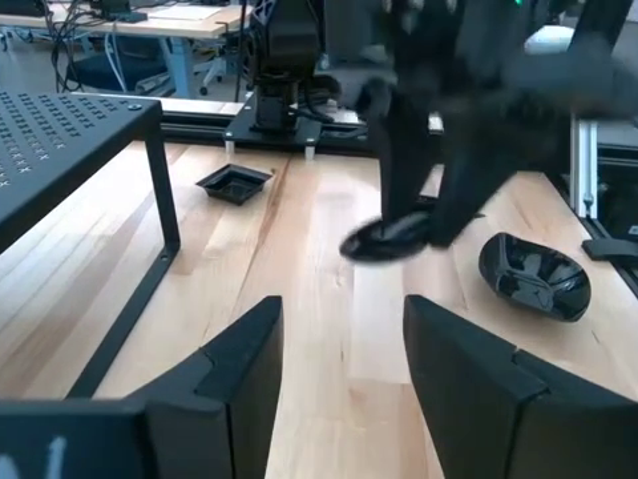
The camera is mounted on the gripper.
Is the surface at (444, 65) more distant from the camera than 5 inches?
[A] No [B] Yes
B
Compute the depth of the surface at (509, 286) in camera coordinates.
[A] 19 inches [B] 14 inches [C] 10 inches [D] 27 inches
B
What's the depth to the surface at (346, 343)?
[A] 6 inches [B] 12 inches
B
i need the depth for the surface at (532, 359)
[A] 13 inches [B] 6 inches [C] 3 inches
C
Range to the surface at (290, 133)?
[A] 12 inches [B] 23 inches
B
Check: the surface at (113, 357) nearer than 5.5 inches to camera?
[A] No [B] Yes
A
